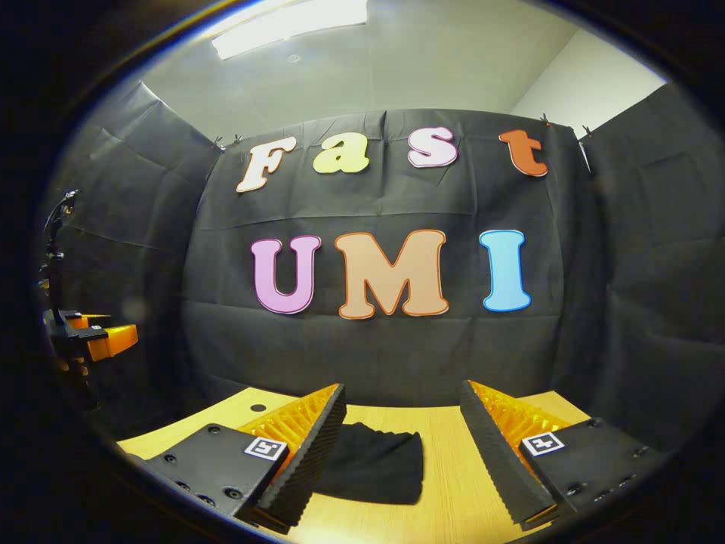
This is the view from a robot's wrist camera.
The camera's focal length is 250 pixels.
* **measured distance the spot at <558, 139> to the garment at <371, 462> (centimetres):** 145
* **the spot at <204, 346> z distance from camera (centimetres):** 90
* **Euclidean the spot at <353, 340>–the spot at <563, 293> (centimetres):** 73
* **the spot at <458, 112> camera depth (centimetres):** 84
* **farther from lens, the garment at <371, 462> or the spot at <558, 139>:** spot at <558, 139>
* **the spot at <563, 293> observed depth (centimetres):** 63
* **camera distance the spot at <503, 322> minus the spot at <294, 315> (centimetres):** -16
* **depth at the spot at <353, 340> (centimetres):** 77
